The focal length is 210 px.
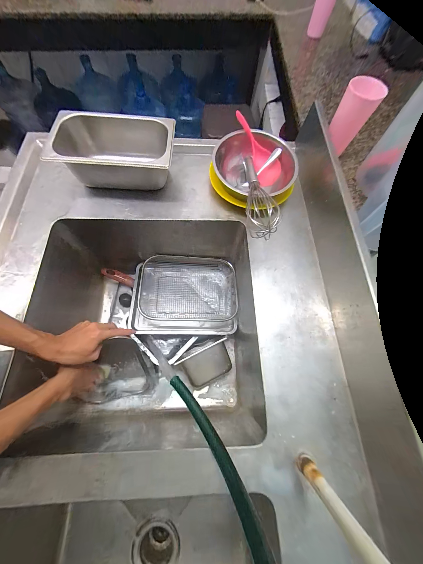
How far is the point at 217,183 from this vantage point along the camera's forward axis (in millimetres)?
495

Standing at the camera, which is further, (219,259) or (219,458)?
(219,259)

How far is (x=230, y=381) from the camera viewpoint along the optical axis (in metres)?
0.66

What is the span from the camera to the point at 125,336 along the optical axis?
48.8 centimetres

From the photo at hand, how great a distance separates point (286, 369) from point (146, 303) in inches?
17.71

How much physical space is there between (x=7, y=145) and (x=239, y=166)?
197.8 centimetres

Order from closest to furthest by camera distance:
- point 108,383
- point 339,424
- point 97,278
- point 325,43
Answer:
point 339,424, point 108,383, point 97,278, point 325,43

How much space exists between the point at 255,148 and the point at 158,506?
96.9cm

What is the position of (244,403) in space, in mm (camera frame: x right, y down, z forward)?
(96, 346, 602)

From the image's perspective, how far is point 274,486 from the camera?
0.33 m

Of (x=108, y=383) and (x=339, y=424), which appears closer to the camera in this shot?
(x=339, y=424)

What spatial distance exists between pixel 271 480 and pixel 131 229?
588 mm

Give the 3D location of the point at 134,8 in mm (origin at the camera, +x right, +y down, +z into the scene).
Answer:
(-323, -1143, 880)

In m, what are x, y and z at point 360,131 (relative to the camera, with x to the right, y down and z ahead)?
(0.446, -0.450, 0.631)

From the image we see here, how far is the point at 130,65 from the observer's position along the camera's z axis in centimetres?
118.3

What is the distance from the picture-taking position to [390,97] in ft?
2.15

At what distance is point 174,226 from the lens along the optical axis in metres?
0.55

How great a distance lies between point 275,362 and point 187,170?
0.53 m

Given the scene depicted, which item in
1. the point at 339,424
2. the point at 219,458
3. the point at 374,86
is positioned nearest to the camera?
the point at 219,458

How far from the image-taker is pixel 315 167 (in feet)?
2.04

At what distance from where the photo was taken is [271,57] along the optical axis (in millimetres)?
1142

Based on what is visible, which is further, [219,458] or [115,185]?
[115,185]

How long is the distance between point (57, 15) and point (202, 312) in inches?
52.43
